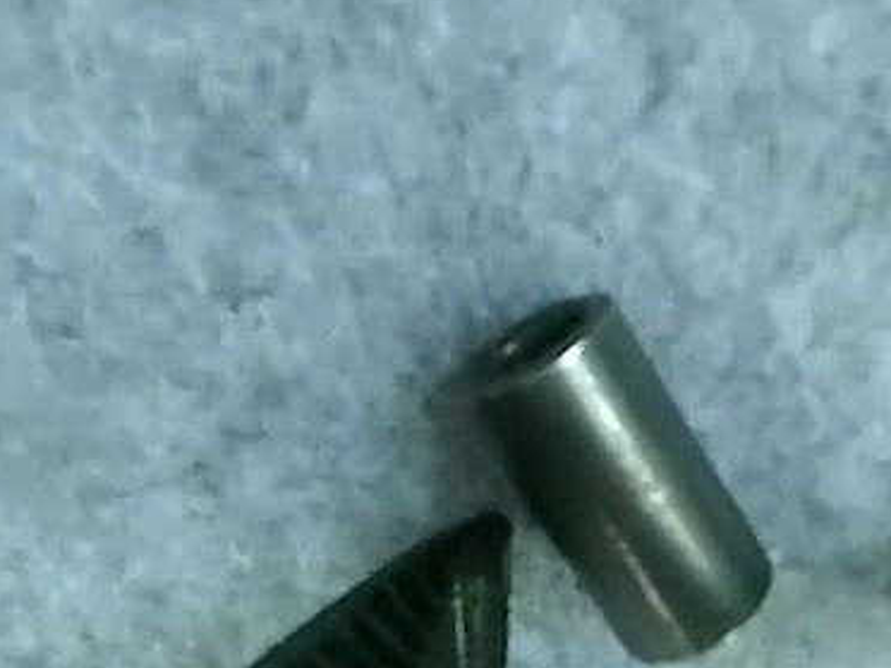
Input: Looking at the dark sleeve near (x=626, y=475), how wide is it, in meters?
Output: 0.017m.
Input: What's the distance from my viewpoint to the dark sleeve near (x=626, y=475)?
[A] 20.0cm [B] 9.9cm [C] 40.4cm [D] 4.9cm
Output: B
